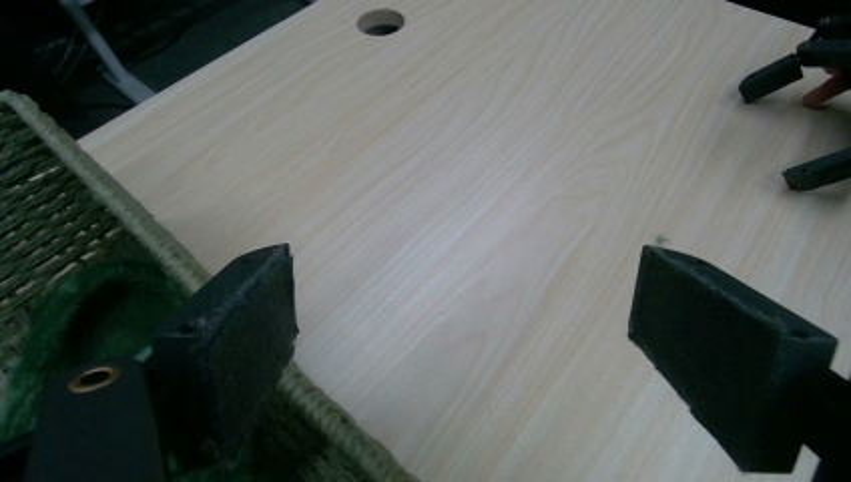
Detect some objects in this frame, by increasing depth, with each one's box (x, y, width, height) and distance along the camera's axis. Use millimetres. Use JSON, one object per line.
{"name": "green plush toy", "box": [0, 259, 367, 223], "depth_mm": 250}
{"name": "green woven basket", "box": [0, 92, 409, 388], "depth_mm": 264}

